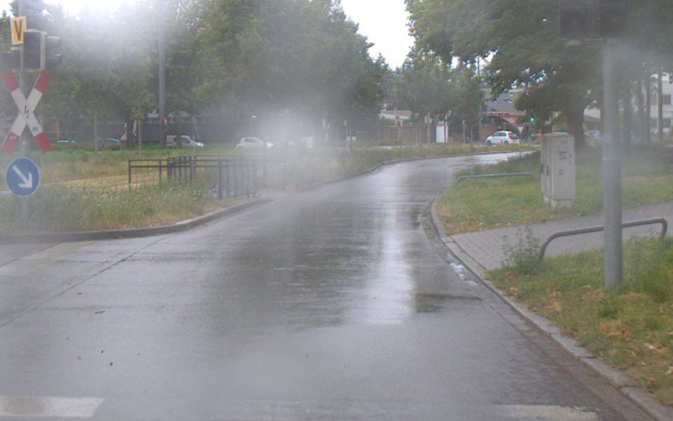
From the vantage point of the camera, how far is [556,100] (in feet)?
137

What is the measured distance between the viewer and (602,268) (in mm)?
11748

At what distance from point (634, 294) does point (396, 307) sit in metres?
2.15

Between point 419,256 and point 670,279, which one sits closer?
point 670,279

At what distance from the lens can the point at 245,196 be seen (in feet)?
87.5

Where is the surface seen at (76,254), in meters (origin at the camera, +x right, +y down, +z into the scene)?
(-4.11, 0.66, 17.99)

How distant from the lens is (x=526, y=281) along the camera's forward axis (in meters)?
11.5

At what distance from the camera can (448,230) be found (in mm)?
18581

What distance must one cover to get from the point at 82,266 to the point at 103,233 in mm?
666

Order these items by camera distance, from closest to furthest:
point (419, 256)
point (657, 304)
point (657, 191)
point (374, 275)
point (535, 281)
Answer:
point (657, 304)
point (535, 281)
point (374, 275)
point (419, 256)
point (657, 191)

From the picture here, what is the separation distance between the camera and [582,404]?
270 inches

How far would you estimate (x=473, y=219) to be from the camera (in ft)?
67.1

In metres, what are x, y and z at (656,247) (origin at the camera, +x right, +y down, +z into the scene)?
(3.52, 0.38, 12.91)

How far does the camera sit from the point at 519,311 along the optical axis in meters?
10.6

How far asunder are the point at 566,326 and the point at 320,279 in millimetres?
3822

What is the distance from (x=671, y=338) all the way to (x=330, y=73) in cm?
3598

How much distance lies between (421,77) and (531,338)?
220 ft

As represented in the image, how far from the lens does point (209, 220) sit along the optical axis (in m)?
21.4

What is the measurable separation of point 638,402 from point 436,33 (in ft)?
156

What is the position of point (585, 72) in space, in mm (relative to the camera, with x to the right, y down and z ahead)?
(8881, -4709, 41407)

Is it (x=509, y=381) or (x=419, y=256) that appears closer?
(x=509, y=381)

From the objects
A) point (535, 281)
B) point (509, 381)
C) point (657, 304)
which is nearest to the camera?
point (509, 381)

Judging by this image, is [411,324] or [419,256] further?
[419,256]
